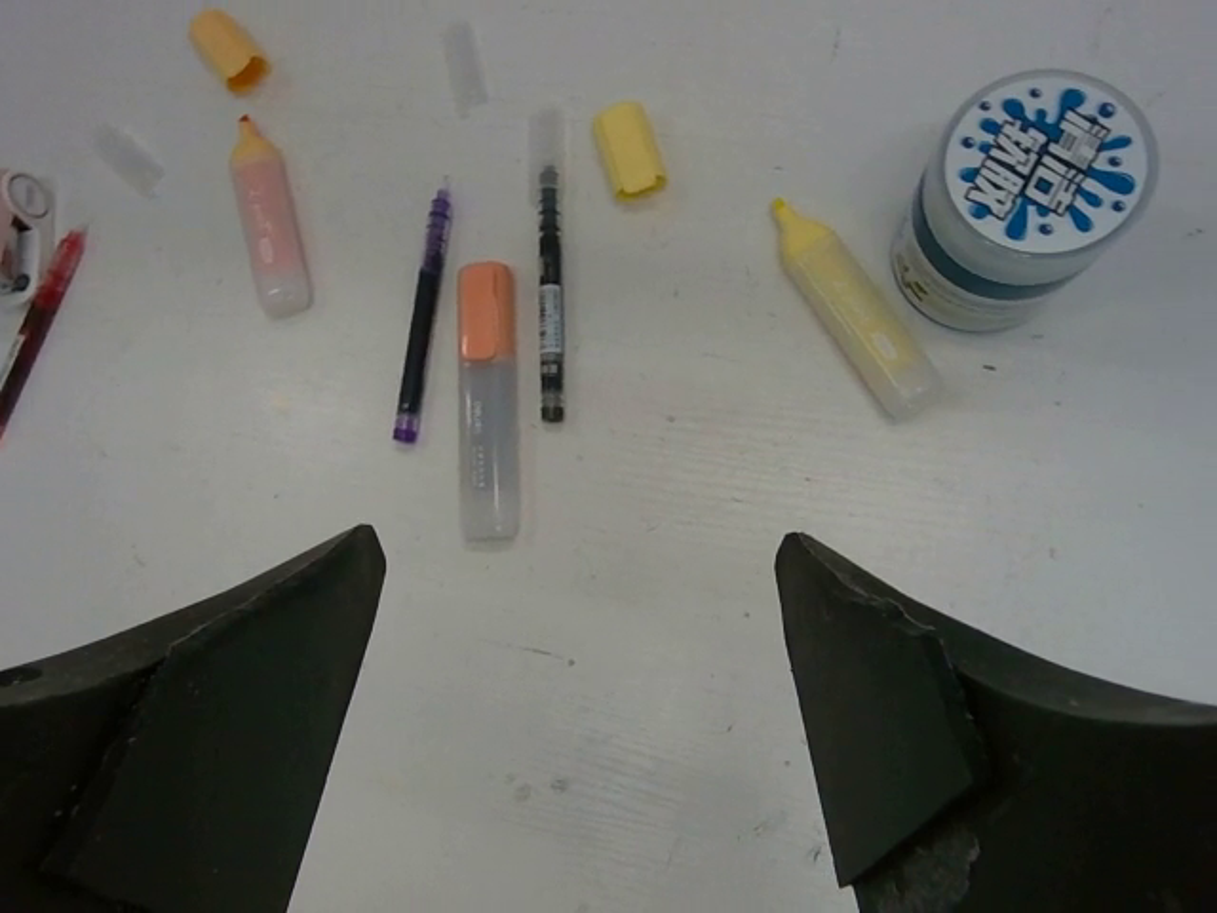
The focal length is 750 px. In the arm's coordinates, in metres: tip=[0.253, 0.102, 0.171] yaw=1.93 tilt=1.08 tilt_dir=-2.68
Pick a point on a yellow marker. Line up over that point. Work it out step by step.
Yellow marker: pixel (856, 314)
Spot straight below the gripper: (667, 580)
Error right in the picture: about 0.076 m
Error up in the picture: about 0.101 m
Picture right, in the arm's axes = (cos(yaw), sin(yaw)) = (cos(1.93), sin(1.93)) = (-0.352, 0.936)
Picture up, in the arm's axes = (-sin(yaw), cos(yaw)) = (-0.936, -0.352)
Move = error right * picture right + error up * picture up = 0.076 * (-0.352, 0.936) + 0.101 * (-0.936, -0.352) = (-0.121, 0.036) m
Goal = tip + move = (0.253, 0.102) + (-0.121, 0.036) = (0.132, 0.138) m
Length of the move = sqrt((-0.121)^2 + 0.036^2) = 0.126 m
Already lined up (within 0.02 m)? 0.126 >= 0.02, so no
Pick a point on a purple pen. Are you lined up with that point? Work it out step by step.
Purple pen: pixel (421, 314)
Spot straight below the gripper: (667, 580)
Error right in the picture: about -0.106 m
Error up in the picture: about 0.114 m
Picture right, in the arm's axes = (cos(yaw), sin(yaw)) = (cos(1.93), sin(1.93)) = (-0.352, 0.936)
Picture up, in the arm's axes = (-sin(yaw), cos(yaw)) = (-0.936, -0.352)
Move = error right * picture right + error up * picture up = -0.106 * (-0.352, 0.936) + 0.114 * (-0.936, -0.352) = (-0.069, -0.139) m
Goal = tip + move = (0.253, 0.102) + (-0.069, -0.139) = (0.184, -0.037) m
Length of the move = sqrt((-0.069)^2 + (-0.139)^2) = 0.155 m
Lined up (within 0.02 m)? 0.155 >= 0.02, so no
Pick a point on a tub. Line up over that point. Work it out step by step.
Tub: pixel (1025, 191)
Spot straight below the gripper: (667, 580)
Error right in the picture: about 0.121 m
Error up in the picture: about 0.115 m
Picture right, in the arm's axes = (cos(yaw), sin(yaw)) = (cos(1.93), sin(1.93)) = (-0.352, 0.936)
Picture up, in the arm's axes = (-sin(yaw), cos(yaw)) = (-0.936, -0.352)
Move = error right * picture right + error up * picture up = 0.121 * (-0.352, 0.936) + 0.115 * (-0.936, -0.352) = (-0.150, 0.073) m
Goal = tip + move = (0.253, 0.102) + (-0.150, 0.073) = (0.103, 0.175) m
Length of the move = sqrt((-0.150)^2 + 0.073^2) = 0.167 m
Already lined up (within 0.02 m)? 0.167 >= 0.02, so no
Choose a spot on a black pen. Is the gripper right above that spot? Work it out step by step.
Black pen: pixel (548, 293)
Spot straight below the gripper: (667, 580)
Error right in the picture: about -0.047 m
Error up in the picture: about 0.119 m
Picture right, in the arm's axes = (cos(yaw), sin(yaw)) = (cos(1.93), sin(1.93)) = (-0.352, 0.936)
Picture up, in the arm's axes = (-sin(yaw), cos(yaw)) = (-0.936, -0.352)
Move = error right * picture right + error up * picture up = -0.047 * (-0.352, 0.936) + 0.119 * (-0.936, -0.352) = (-0.095, -0.086) m
Goal = tip + move = (0.253, 0.102) + (-0.095, -0.086) = (0.158, 0.016) m
Length of the move = sqrt((-0.095)^2 + (-0.086)^2) = 0.128 m
Lined up (within 0.02 m)? 0.128 >= 0.02, so no
